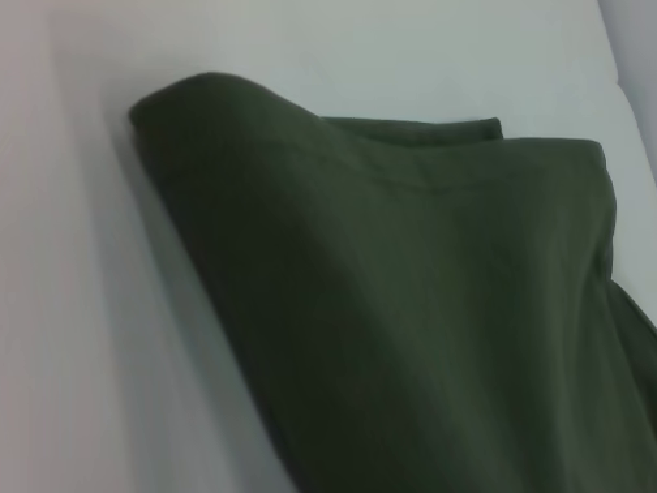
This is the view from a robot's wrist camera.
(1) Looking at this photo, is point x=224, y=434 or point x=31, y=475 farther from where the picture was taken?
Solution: point x=224, y=434
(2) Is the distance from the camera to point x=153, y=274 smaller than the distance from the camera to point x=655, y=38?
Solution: Yes.
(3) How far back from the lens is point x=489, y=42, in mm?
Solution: 443
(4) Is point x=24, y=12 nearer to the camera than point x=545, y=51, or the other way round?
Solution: point x=24, y=12
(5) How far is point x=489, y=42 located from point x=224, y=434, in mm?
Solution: 324
